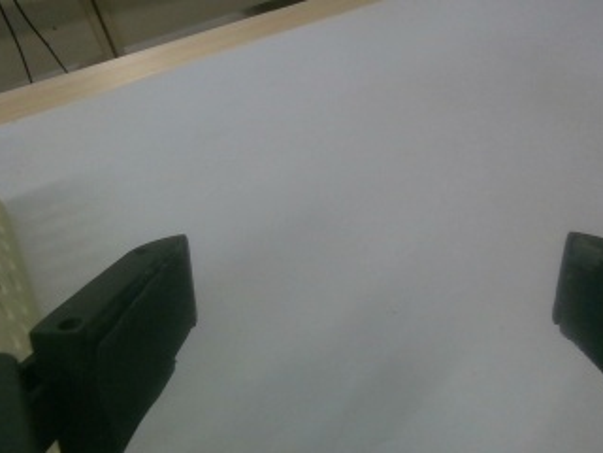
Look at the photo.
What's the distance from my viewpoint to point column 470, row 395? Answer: Around 0.167 metres.
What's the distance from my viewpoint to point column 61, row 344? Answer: Around 0.061 metres.
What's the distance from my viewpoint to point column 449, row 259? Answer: Around 0.214 metres.
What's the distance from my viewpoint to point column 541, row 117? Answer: Around 0.292 metres.
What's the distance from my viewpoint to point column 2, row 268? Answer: Around 0.189 metres.
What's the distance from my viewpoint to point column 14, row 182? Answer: Around 0.279 metres.
